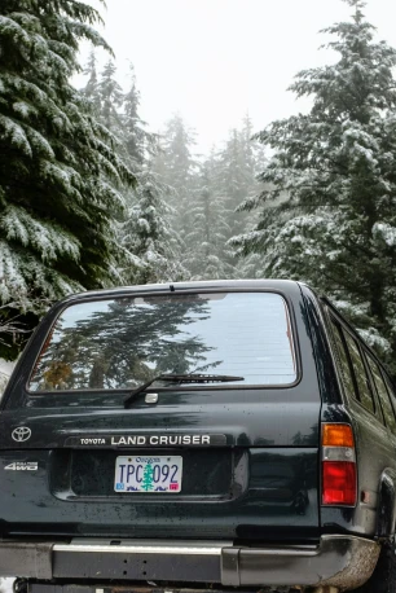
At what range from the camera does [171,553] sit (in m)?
3.34

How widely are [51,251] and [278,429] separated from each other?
8583mm

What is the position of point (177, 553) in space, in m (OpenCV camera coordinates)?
(-0.09, 1.08, 3.33)

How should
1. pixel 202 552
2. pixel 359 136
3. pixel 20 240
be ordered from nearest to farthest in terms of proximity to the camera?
1. pixel 202 552
2. pixel 20 240
3. pixel 359 136

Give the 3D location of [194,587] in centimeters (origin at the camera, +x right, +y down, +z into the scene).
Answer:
(-2, 129, 349)

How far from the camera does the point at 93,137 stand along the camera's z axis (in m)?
13.4

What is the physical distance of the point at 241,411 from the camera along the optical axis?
3530 millimetres

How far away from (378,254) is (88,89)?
2691 centimetres

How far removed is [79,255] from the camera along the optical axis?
41.0ft

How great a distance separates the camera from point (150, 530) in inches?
139

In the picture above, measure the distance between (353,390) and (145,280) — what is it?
42.6ft

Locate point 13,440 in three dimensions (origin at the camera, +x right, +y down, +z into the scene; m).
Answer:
(-0.89, 0.70, 3.88)

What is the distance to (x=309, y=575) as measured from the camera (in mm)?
3214

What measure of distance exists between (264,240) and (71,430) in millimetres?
16713

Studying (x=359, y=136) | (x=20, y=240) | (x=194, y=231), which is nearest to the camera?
(x=20, y=240)

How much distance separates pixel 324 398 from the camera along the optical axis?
3518 millimetres

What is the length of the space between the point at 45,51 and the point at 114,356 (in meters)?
9.17

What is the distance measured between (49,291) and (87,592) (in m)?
8.29

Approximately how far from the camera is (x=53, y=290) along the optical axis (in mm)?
11698

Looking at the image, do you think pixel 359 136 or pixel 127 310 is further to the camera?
pixel 359 136

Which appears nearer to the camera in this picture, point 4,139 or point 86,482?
point 86,482

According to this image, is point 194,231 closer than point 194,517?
No

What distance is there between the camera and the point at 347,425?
3430 millimetres
